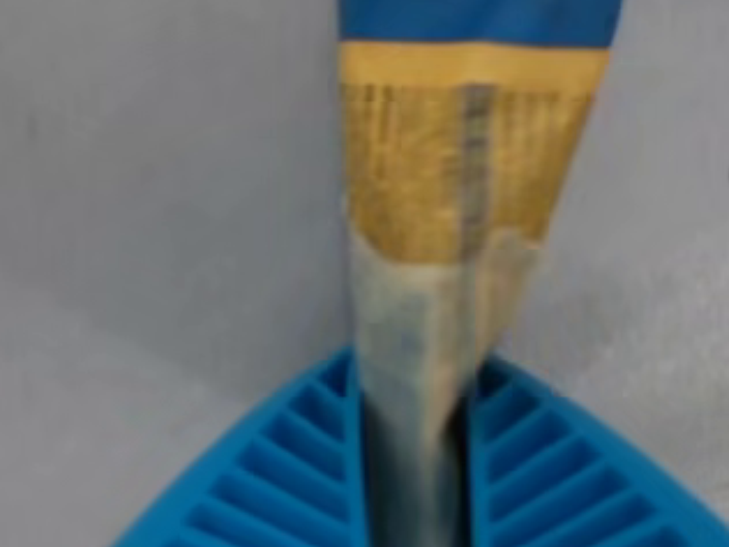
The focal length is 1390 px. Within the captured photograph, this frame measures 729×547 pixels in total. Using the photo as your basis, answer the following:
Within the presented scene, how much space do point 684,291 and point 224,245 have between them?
0.218ft

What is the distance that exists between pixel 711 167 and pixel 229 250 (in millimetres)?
69

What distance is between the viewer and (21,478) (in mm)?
211

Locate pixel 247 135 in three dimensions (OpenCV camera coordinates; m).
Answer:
(-0.016, -0.019, 0.194)

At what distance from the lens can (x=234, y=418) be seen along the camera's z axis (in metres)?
0.208

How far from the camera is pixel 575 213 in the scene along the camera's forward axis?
19.7cm

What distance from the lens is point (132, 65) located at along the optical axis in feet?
0.628

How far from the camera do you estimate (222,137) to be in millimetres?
194

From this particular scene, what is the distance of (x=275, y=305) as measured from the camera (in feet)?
0.663

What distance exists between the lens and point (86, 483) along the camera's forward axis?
212mm

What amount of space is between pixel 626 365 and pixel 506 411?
0.201ft

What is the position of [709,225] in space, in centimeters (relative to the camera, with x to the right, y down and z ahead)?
(4.9, -0.7, 19.8)

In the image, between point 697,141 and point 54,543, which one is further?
point 54,543

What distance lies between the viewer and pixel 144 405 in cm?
20.7

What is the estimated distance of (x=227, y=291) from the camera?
0.661ft

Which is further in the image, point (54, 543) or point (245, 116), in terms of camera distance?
point (54, 543)

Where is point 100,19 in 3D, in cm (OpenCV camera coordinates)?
(-3.5, -3.3, 18.9)

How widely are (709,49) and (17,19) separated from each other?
0.092 meters

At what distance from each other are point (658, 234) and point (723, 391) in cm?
2.7

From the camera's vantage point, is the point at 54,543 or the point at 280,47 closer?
the point at 280,47

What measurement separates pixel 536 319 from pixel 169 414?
56 mm
